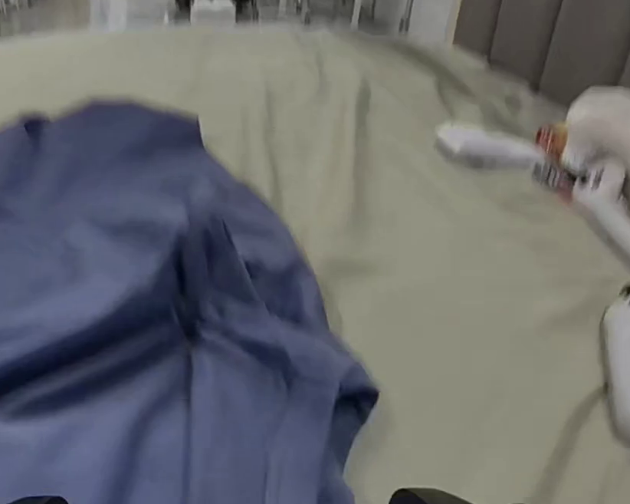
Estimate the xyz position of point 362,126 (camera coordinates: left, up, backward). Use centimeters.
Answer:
(-4.9, 12.5, -42.6)

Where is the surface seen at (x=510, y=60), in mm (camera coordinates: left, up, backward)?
(-374, 361, -733)

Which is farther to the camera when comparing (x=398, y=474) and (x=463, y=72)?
(x=463, y=72)

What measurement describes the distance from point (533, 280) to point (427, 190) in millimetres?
112

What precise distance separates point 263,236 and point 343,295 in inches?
2.17

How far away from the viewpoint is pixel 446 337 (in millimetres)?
231

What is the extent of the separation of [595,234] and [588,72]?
0.356 m

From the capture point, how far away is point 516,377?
21.8 cm

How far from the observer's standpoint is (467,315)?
0.248 meters

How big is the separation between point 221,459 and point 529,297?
0.224m

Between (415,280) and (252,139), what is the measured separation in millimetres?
195

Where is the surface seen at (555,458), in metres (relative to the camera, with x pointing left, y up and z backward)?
(-0.124, -0.096, -0.182)

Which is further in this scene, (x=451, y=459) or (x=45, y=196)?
(x=45, y=196)

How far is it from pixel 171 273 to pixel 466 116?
438mm

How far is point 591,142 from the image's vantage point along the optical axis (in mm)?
414

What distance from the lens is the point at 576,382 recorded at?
8.79 inches

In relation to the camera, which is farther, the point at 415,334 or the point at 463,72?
the point at 463,72

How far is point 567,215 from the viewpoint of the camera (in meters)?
0.377

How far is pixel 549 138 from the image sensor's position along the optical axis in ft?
1.634

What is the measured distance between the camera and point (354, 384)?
0.179m

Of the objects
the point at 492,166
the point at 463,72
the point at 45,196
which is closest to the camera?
the point at 45,196

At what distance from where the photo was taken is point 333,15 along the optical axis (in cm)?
369.8

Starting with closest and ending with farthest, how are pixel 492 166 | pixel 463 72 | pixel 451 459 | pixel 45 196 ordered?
pixel 451 459
pixel 45 196
pixel 492 166
pixel 463 72
